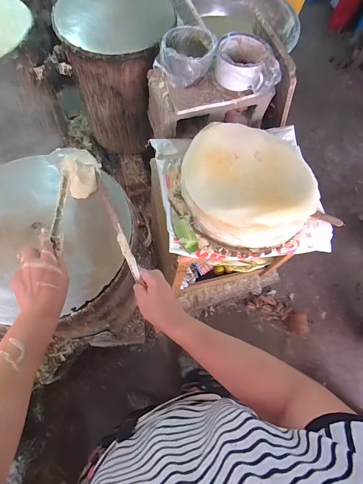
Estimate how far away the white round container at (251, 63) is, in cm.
84.0
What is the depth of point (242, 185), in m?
0.732
